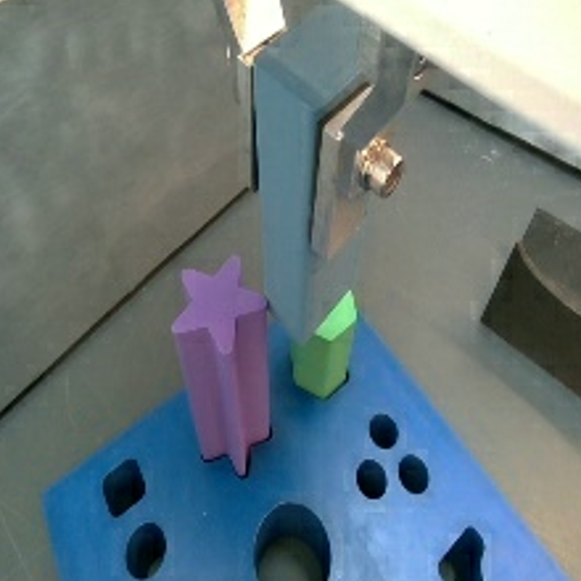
Query: How far back from the lens is the spot at pixel [344, 62], in mm?
Result: 131
Query: In this picture, how far from the camera is the spot at pixel [265, 307], in mm?
Result: 191
Query: Give me the difference in range between the spot at pixel [56, 320] and the spot at pixel [503, 526], the first being farther. Measure in mm.
Result: 94
Query: Range to the spot at pixel [117, 378], in mm?
Result: 339
